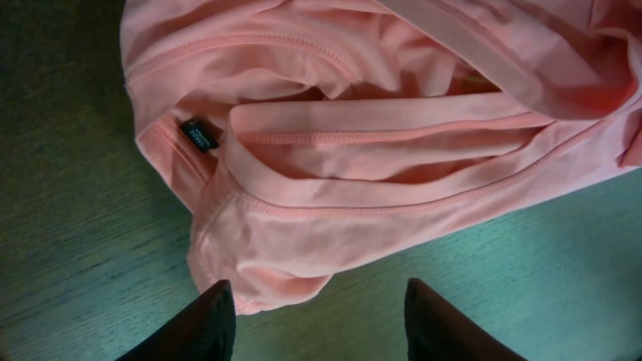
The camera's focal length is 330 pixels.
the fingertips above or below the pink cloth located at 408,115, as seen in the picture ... below
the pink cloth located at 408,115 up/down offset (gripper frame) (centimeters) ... up 2.9
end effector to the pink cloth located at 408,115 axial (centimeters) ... 9.2
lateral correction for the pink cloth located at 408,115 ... right
